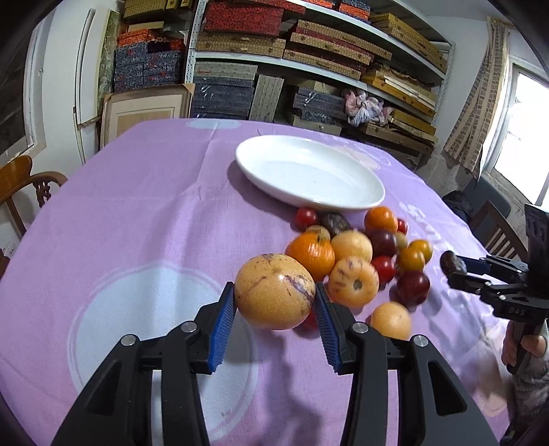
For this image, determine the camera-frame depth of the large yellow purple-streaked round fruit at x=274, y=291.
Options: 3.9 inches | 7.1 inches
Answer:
3.9 inches
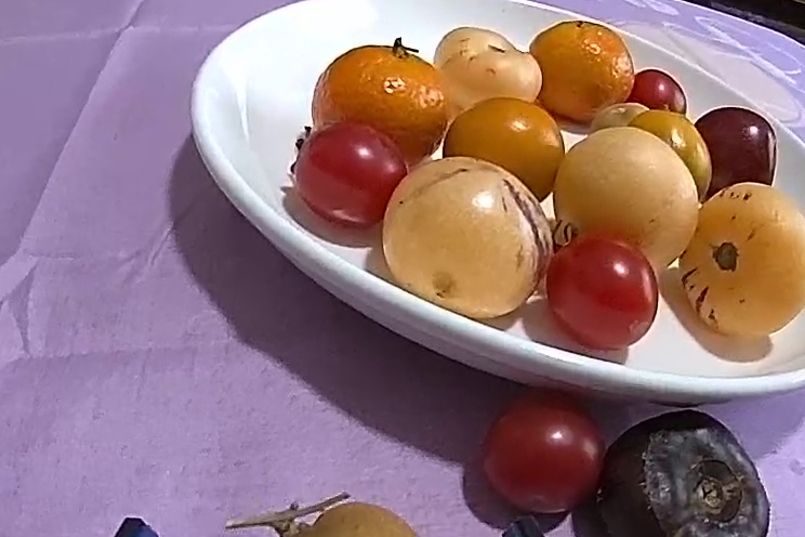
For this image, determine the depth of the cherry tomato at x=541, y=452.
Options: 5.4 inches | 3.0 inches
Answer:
5.4 inches
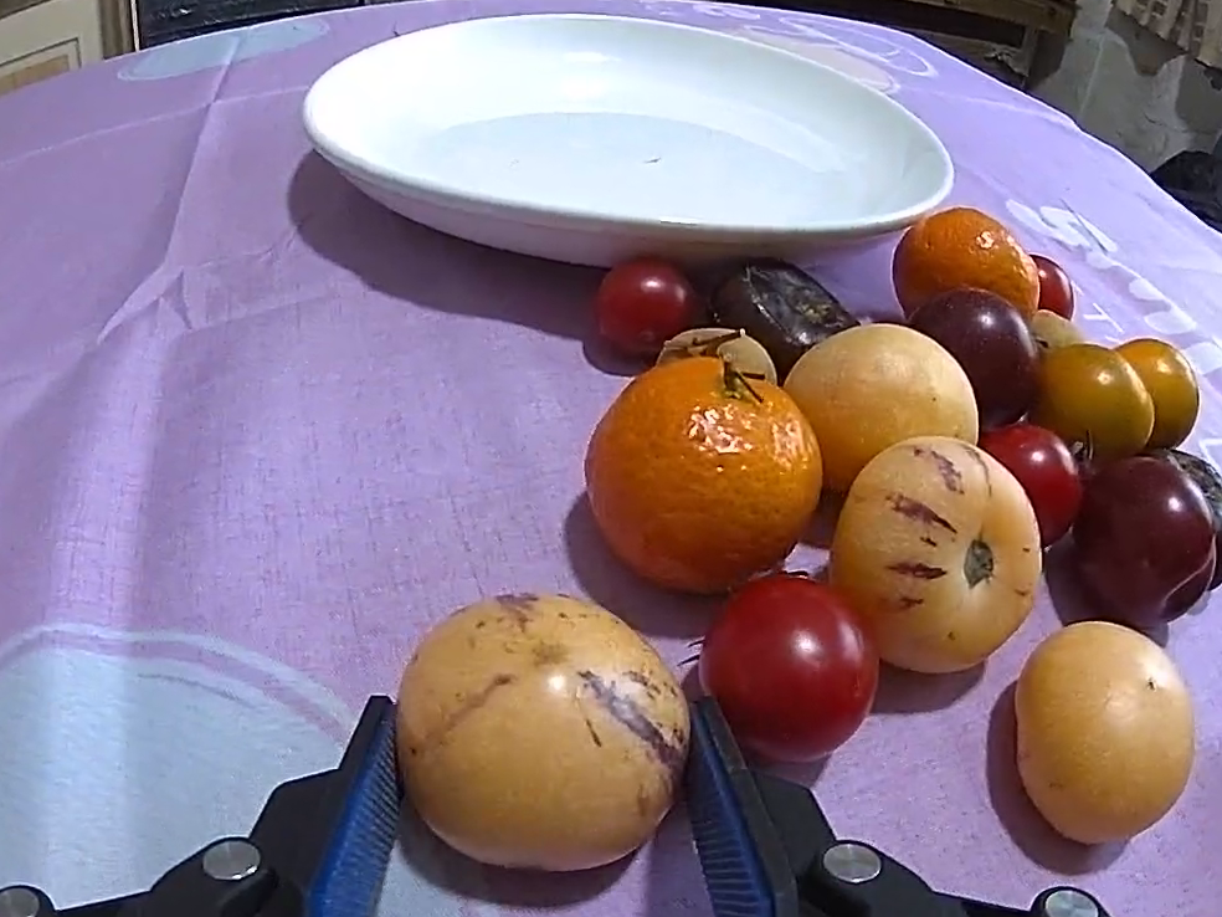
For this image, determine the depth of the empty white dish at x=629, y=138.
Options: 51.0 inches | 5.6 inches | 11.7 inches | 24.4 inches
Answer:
11.7 inches
